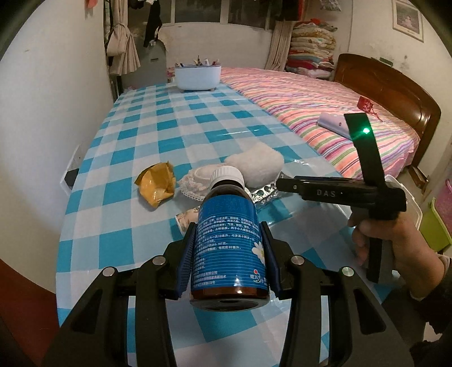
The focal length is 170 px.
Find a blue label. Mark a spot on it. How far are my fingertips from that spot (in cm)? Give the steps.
Where the fingertips would meet: at (226, 231), depth ≈ 13.1 cm
Blue label: at (228, 258), depth ≈ 7.5 cm
Forward = object depth - fingertip depth = 7.5 - 13.1 = -5.6 cm
Right of the fingertips ≈ 0.1 cm
Down from the fingertips ≈ -0.2 cm
Distance = √(forward² + right² + down²) = √((-5.6)² + 0.1² + (-0.2)²) = 5.6 cm
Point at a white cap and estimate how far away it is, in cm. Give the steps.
Pixel: (226, 172)
Edges: (211, 177), (242, 176)
Span in the image = √((242 - 211)² + (177 - 176)²) = 31 px
Physical span ≈ 2.6 cm
Depth = focal length × physical span / span in the image = 170 × 2.6 / 31 = 14.3 cm
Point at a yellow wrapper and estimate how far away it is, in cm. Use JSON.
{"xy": [156, 181], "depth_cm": 24.3}
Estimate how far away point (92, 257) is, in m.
0.168
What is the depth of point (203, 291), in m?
0.066
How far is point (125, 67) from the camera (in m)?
1.088
